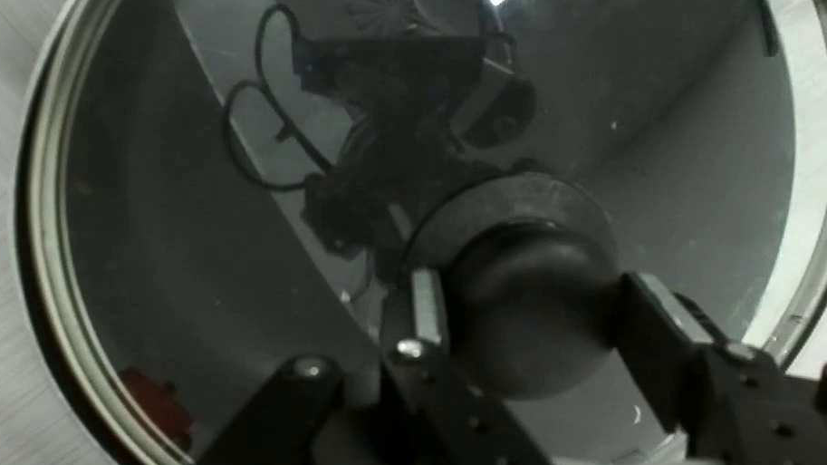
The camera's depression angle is 65°.
